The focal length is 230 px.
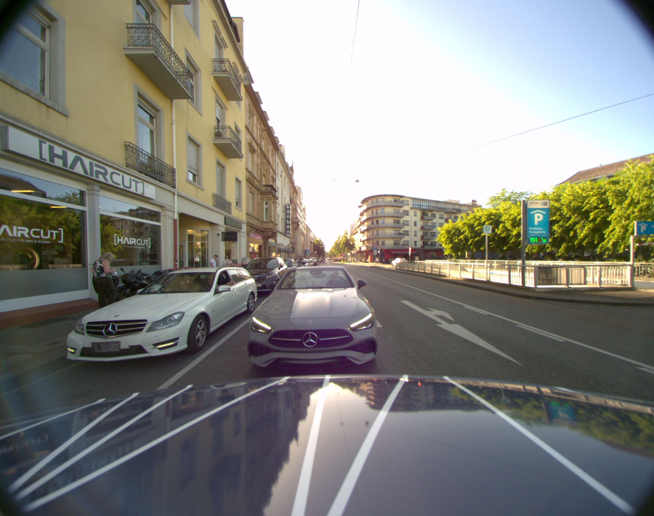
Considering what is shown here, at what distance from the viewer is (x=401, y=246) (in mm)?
61047

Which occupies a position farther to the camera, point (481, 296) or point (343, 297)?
point (481, 296)

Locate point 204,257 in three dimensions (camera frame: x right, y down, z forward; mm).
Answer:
(-8297, -174, 15418)

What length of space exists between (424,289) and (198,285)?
1010 cm

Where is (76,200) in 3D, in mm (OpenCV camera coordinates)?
(-7148, -1716, 6520)

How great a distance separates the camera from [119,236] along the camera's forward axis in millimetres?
11076

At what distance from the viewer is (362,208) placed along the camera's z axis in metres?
69.3

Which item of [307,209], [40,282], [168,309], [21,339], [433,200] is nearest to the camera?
[168,309]

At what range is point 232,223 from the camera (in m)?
16.1

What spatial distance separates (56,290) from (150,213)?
4.11m

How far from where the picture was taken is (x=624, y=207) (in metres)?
14.0

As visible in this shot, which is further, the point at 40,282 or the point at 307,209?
the point at 307,209

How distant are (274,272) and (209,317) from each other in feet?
18.7

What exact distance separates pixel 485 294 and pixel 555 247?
52.5 feet

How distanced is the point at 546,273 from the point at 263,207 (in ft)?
72.2

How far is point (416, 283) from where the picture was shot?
46.2 ft

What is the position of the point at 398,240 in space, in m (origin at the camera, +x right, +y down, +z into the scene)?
(19.11, -5.34, 62.62)

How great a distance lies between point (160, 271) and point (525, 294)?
15.3 m

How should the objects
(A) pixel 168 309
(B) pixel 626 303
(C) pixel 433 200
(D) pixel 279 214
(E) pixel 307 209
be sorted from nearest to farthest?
(A) pixel 168 309
(B) pixel 626 303
(D) pixel 279 214
(C) pixel 433 200
(E) pixel 307 209

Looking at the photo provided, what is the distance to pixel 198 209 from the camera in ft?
39.4

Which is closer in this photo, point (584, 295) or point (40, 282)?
point (40, 282)

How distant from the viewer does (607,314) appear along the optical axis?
6.75 meters

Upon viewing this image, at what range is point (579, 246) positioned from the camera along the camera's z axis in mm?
18161
